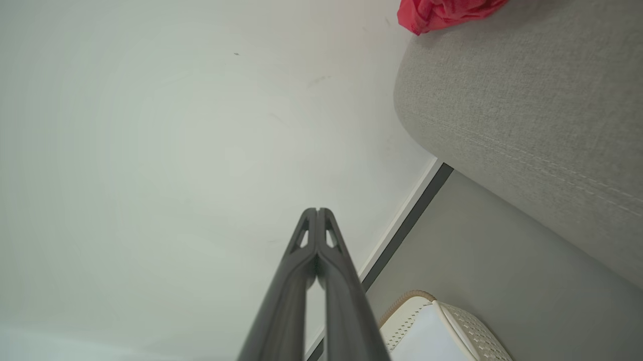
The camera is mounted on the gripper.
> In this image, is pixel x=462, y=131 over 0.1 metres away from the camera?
yes
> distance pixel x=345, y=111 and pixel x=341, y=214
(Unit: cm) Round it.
approx 26 centimetres
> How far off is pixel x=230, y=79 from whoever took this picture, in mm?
The camera is 484 millimetres from pixel x=230, y=79.
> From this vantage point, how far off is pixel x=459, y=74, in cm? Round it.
24 centimetres from the camera.
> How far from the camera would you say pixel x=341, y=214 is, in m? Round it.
Roughly 0.66 metres from the viewpoint.
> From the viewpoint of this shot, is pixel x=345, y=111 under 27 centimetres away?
no
